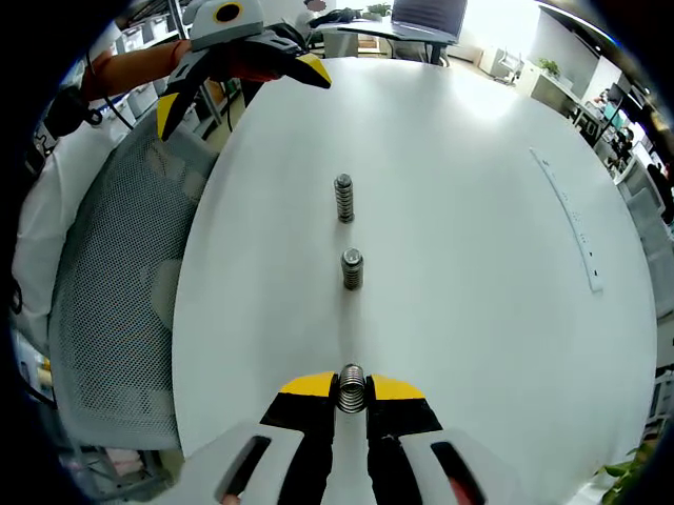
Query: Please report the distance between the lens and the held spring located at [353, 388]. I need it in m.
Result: The held spring located at [353, 388] sits about 0.099 meters away.
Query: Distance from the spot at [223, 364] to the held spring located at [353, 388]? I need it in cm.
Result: Just about 14.7 centimeters.
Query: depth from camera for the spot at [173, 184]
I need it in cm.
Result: That's 23.2 centimeters.
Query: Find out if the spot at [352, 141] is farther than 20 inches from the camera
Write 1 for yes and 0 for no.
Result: 0
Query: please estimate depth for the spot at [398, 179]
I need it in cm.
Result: About 24.4 centimeters.
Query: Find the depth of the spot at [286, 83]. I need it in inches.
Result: Estimated at 14.7 inches.
